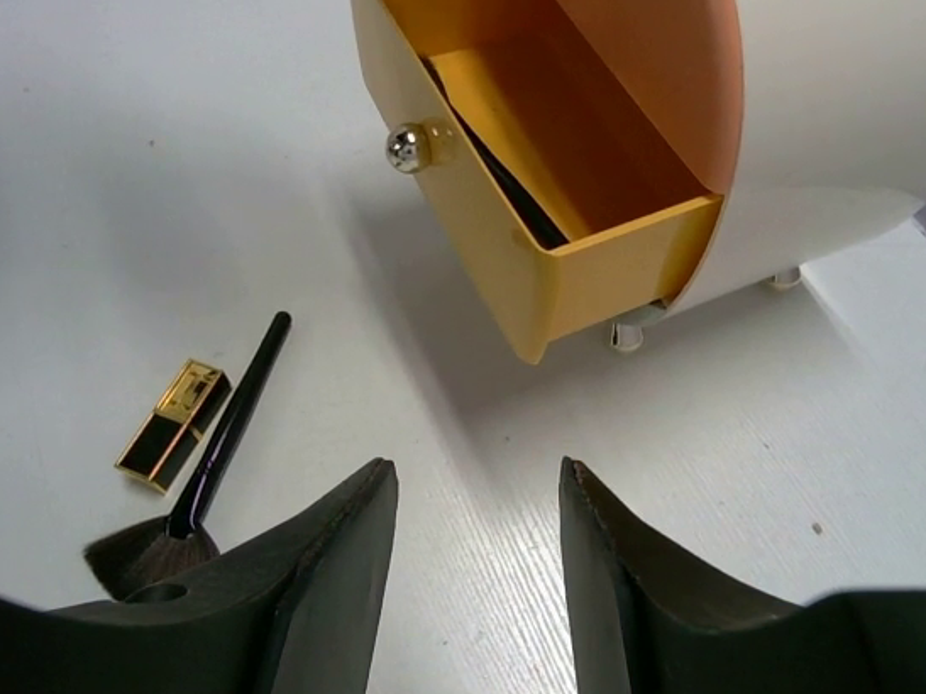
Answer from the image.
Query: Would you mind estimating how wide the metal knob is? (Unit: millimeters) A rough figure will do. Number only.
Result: 21
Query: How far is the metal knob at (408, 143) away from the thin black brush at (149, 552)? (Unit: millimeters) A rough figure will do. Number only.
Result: 250
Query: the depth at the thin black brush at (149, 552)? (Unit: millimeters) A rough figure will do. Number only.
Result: 349
